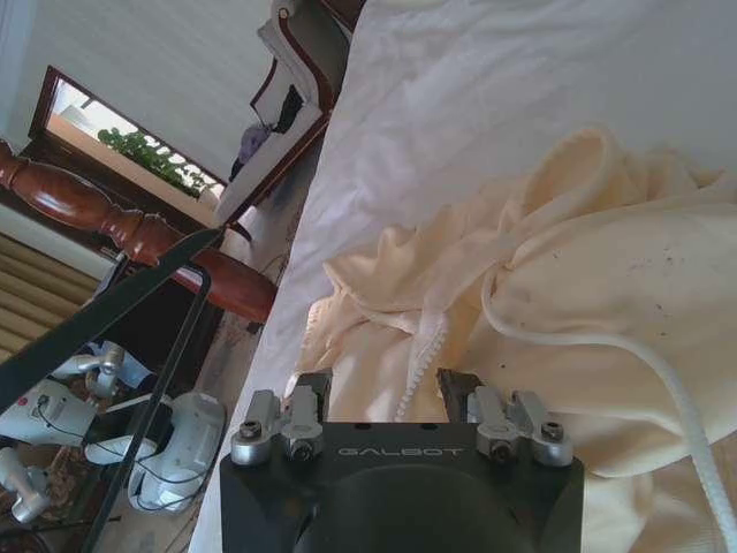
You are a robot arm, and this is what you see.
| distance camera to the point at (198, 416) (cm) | 221 |
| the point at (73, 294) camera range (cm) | 461 |
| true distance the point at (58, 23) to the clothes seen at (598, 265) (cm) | 472 |
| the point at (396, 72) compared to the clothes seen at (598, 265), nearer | clothes seen at (598, 265) |
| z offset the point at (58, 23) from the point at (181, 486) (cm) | 151 |
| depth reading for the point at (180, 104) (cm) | 399 |
